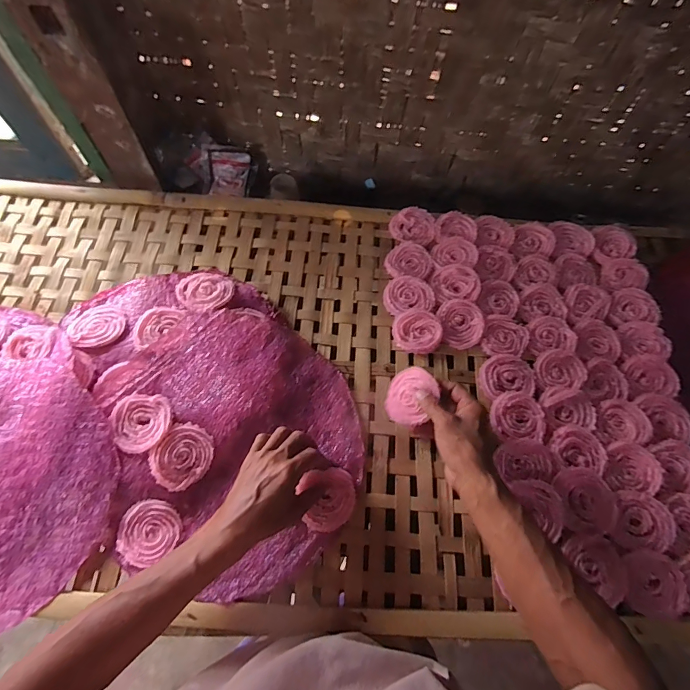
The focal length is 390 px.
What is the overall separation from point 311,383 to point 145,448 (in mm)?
220

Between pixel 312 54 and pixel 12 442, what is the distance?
2.230 feet

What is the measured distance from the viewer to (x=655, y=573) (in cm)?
45.9

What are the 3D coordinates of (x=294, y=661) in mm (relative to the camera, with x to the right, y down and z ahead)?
(-44, 274, 338)

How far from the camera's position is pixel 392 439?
0.525 m

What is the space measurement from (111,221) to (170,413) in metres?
0.363

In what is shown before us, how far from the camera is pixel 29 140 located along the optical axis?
0.704 meters

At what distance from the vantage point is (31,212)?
25.14 inches

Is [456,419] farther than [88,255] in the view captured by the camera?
No

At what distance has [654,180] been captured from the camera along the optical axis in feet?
2.514

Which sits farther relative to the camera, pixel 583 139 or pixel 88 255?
pixel 583 139

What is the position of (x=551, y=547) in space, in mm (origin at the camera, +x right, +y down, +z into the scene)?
(196, 192, 371)

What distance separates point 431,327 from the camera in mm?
579

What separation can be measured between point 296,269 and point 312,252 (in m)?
0.040

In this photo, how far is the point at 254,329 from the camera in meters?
0.554

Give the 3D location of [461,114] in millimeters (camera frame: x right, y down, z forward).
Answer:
(203, -400, 679)

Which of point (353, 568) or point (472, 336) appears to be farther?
point (472, 336)

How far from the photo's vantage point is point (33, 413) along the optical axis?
0.470 metres

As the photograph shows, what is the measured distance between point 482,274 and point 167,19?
611mm

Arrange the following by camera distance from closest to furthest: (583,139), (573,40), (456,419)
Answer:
1. (456,419)
2. (573,40)
3. (583,139)

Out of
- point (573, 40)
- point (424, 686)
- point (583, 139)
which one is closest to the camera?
point (424, 686)

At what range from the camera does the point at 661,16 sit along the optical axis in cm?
51.4

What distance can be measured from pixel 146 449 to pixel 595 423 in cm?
58.7
